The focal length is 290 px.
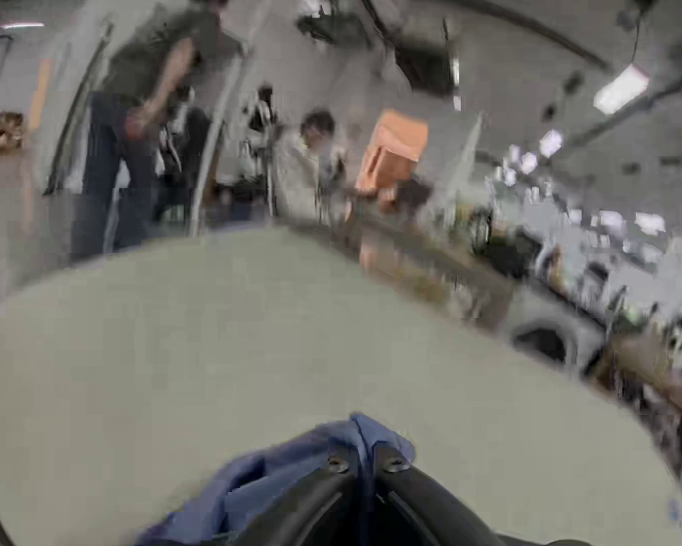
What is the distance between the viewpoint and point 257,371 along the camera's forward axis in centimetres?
38.7

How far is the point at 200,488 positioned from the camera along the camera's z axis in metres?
0.20

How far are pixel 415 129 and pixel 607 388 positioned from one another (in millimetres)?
5933

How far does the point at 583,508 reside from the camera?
0.28 m

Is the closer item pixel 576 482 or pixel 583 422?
pixel 576 482

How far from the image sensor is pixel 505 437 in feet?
1.41

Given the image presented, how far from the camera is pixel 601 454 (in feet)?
1.46

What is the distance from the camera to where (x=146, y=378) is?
0.29 meters

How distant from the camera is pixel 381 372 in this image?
0.49 meters

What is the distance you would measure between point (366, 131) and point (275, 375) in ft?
21.41

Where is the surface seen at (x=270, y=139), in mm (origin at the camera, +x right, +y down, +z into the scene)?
(-877, -1681, 3340)

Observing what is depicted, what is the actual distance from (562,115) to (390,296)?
8507 millimetres

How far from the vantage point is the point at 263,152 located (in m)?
3.36

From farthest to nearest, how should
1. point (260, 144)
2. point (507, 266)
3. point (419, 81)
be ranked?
point (419, 81) > point (260, 144) > point (507, 266)

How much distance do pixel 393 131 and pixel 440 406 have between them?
650.5cm

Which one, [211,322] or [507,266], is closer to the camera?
[211,322]

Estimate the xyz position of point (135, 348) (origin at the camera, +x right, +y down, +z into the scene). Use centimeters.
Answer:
(-28.3, 9.1, 32.3)

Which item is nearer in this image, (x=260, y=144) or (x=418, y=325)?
(x=418, y=325)

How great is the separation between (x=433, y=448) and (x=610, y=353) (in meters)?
1.46

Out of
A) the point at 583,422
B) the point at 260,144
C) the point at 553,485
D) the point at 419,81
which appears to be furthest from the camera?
the point at 419,81

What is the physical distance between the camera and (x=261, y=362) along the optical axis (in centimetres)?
40.6

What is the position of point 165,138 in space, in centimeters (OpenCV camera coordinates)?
(-159.6, -128.0, 218.3)

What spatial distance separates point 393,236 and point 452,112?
570.1 centimetres
